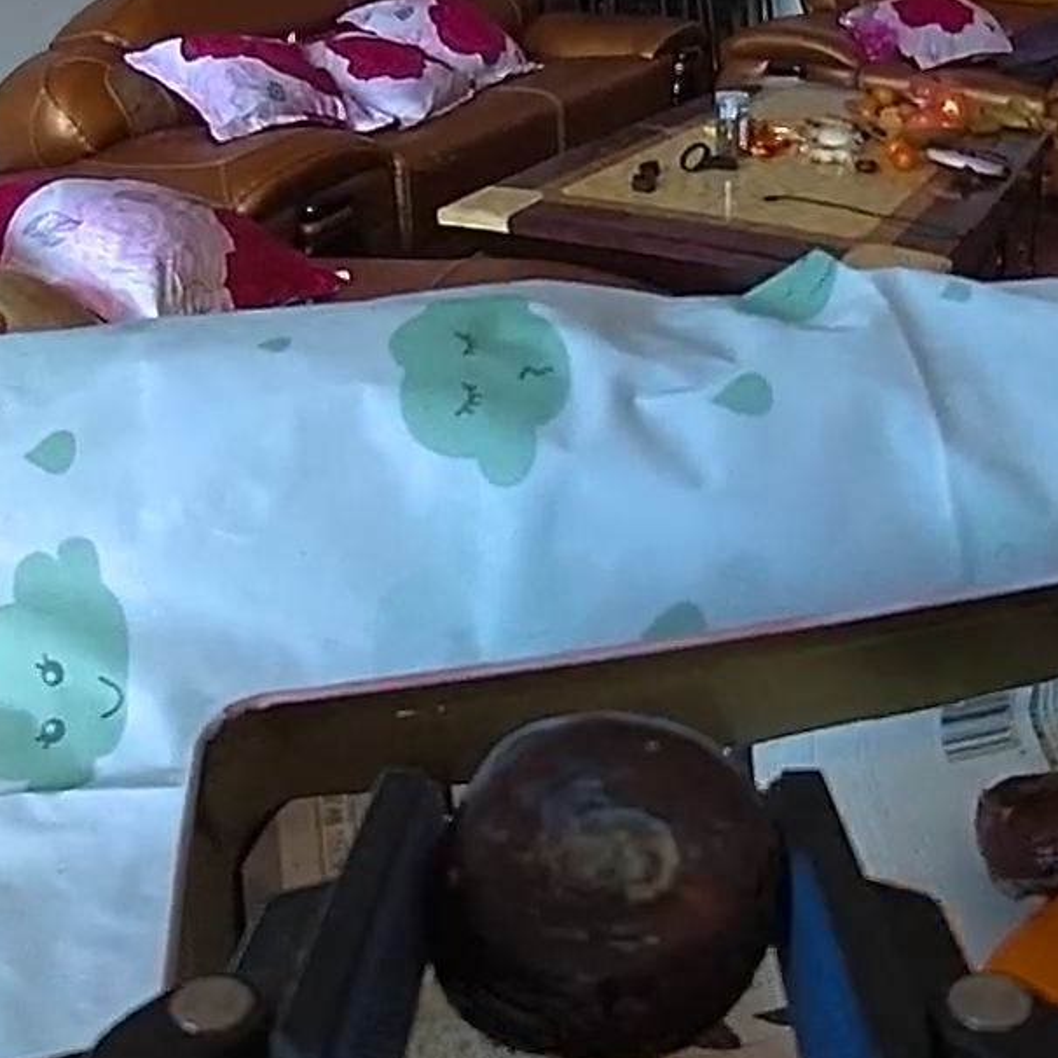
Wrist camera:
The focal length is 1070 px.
From this photo, how wide is the dark round fruit at column 613, row 863? Reply in plain English. Probably around 3.4 cm.
What's the depth to the dark round fruit at column 613, row 863? Reply in plain English. I'd say 10.1 cm.
